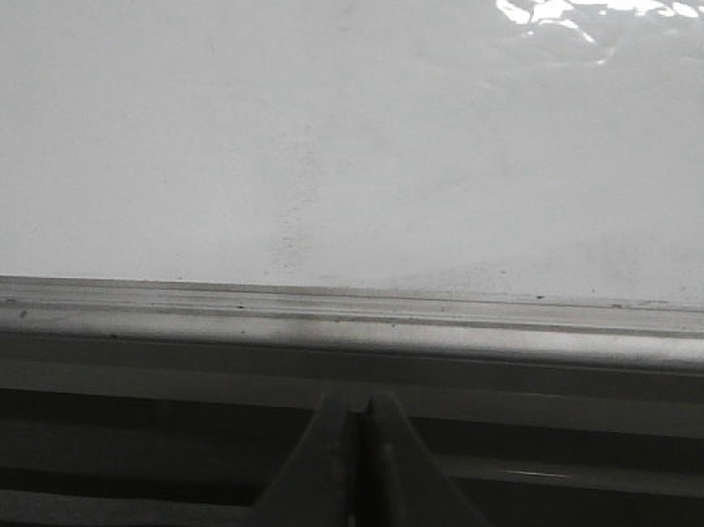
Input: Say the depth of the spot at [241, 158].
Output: 22.3 centimetres
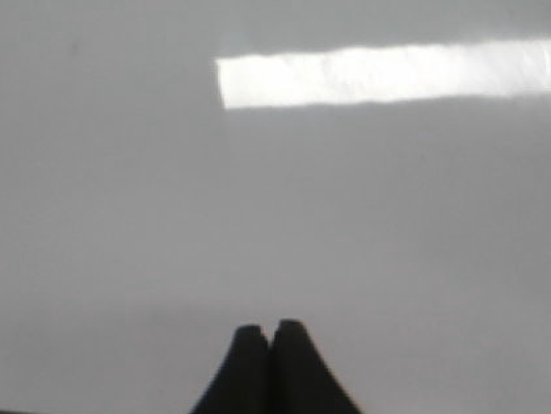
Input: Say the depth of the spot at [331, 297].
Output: 22.7 centimetres
